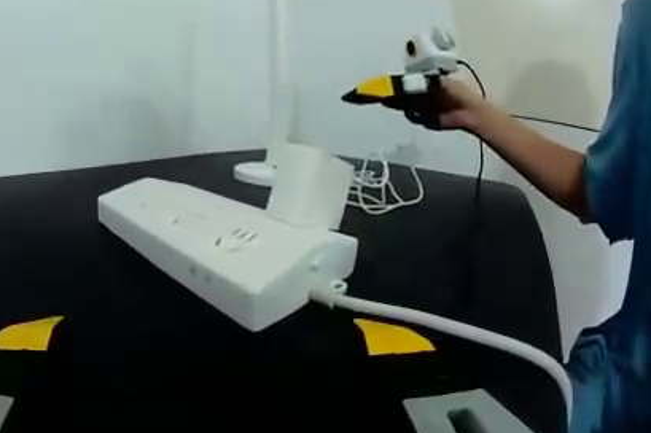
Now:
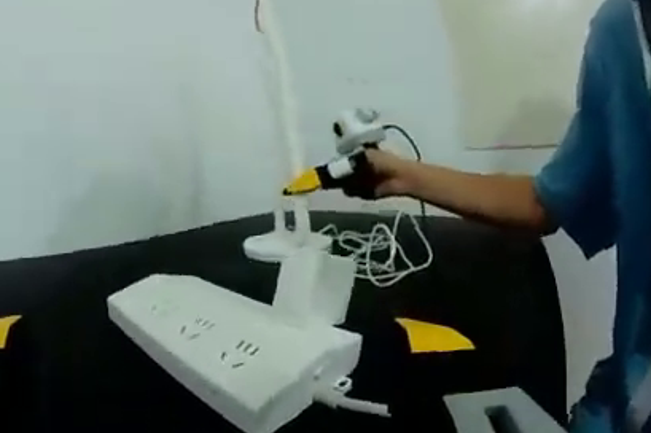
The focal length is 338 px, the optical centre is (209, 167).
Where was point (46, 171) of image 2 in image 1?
[42, 88]
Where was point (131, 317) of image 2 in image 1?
[121, 213]
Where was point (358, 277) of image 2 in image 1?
[350, 203]
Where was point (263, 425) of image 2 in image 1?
[259, 316]
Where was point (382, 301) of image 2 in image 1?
[373, 226]
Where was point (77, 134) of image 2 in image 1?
[75, 53]
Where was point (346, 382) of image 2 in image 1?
[341, 286]
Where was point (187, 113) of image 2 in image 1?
[185, 42]
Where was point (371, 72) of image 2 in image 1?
[372, 22]
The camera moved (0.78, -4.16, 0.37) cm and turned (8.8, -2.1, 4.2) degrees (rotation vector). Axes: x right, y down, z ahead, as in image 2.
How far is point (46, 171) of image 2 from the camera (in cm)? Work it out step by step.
In image 1: (42, 88)
Lens distortion: too large to triangulate
Estimated depth: about 56.1 cm
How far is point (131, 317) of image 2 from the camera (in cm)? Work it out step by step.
In image 1: (121, 213)
Lens distortion: too large to triangulate
Estimated depth: about 25.5 cm
